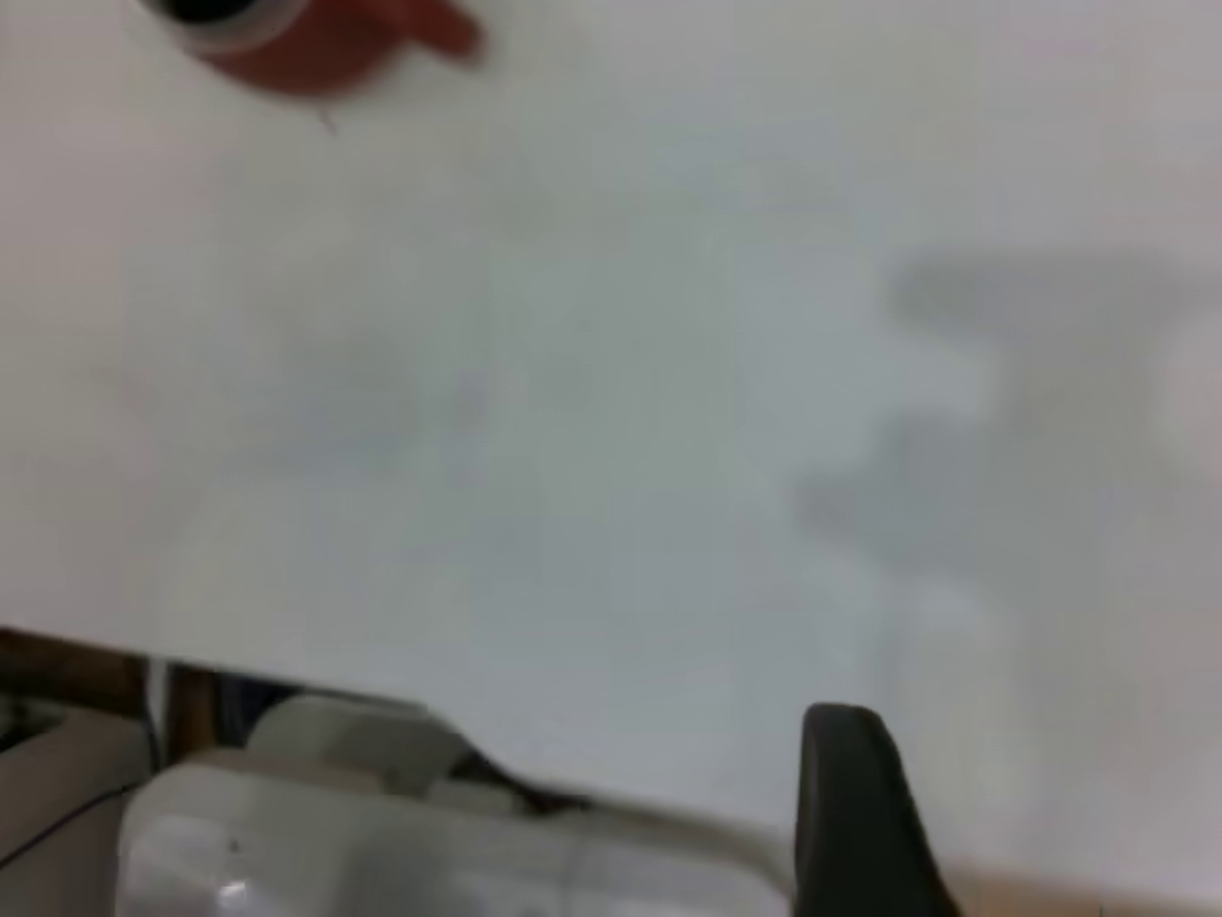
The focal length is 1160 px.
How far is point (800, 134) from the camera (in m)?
0.451
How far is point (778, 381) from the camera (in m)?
0.462
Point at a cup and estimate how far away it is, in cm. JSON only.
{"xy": [281, 46], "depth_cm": 46.6}
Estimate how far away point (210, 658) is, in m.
0.520
